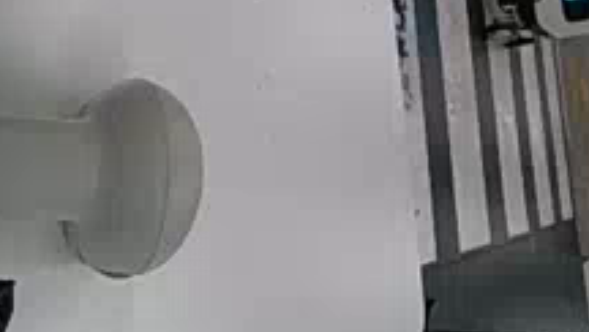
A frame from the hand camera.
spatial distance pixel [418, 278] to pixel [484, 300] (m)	2.97
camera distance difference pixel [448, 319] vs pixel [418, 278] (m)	2.28
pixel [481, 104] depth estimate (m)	3.61
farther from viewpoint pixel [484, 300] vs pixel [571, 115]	pixel [571, 115]
